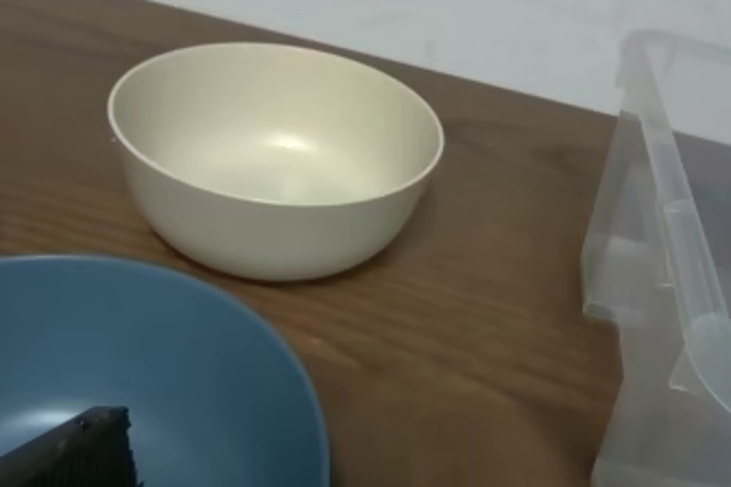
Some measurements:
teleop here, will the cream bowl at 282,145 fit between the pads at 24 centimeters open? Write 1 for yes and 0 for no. 1
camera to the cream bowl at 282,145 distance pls 43.8 centimeters, roughly.
